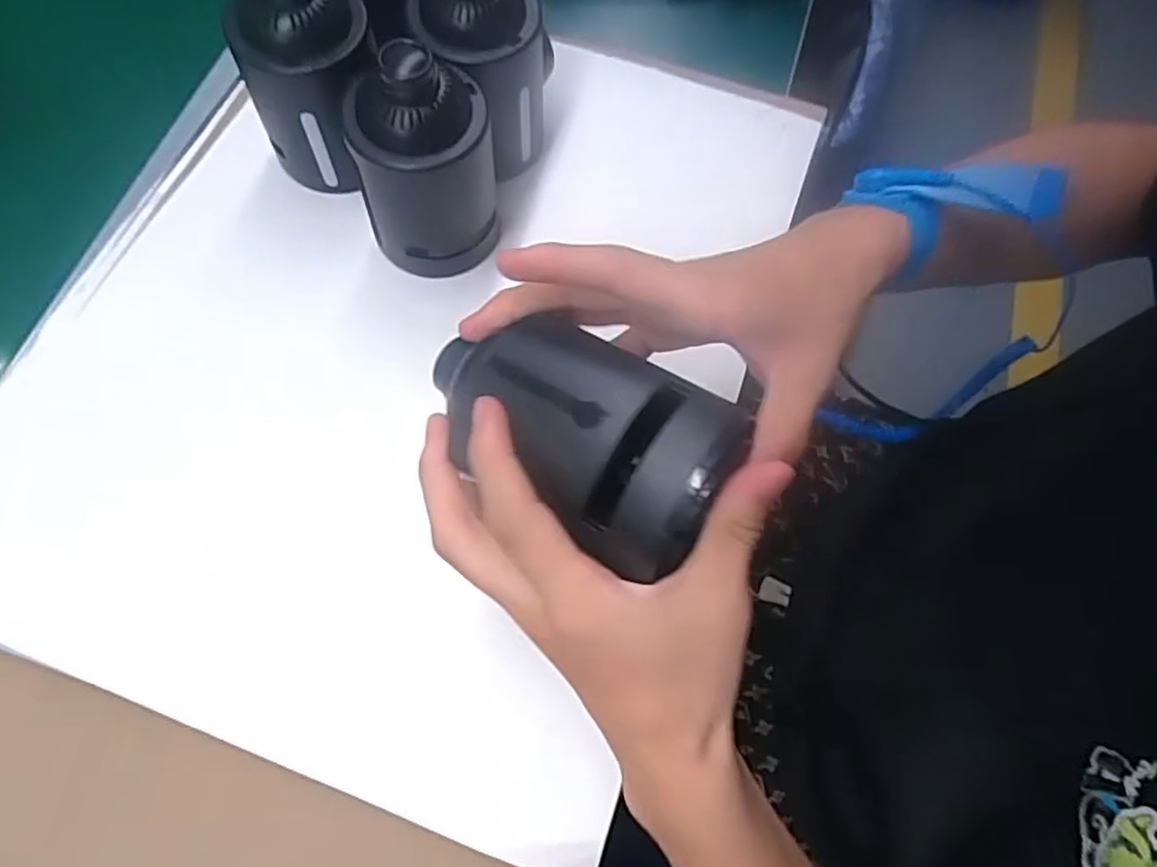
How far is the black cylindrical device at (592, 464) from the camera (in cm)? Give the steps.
Opposite edges: (439, 352), (710, 510)
Real size ≈ 11.3 cm
Apparent size = √((710 − 439)² + (510 − 352)²) = 314 px
Focal length ≈ 660 px
Distance = focal length × real size / apparent size = 660 × 11.3 / 314 = 23.8 cm
